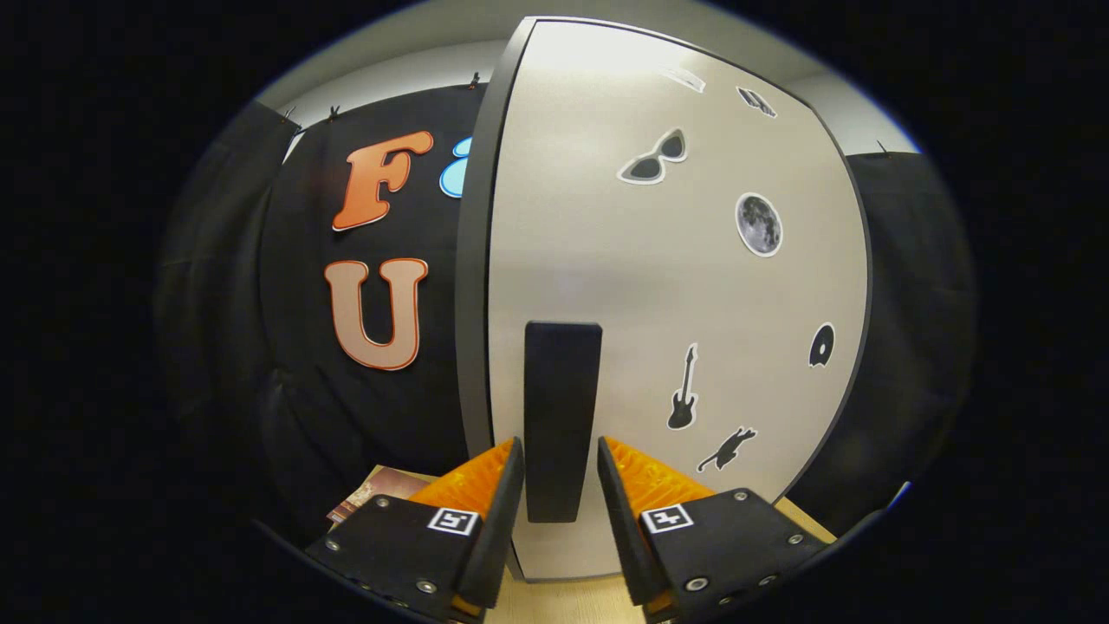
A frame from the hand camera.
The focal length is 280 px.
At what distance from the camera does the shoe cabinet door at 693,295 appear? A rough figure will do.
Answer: Approx. 13 cm.
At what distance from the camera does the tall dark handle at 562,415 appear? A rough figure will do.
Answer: Approx. 12 cm.
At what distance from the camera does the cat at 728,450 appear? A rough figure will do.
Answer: Approx. 16 cm.
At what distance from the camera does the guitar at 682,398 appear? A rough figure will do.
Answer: Approx. 15 cm.
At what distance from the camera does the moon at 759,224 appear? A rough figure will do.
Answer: Approx. 13 cm.
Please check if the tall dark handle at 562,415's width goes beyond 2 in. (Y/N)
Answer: N.
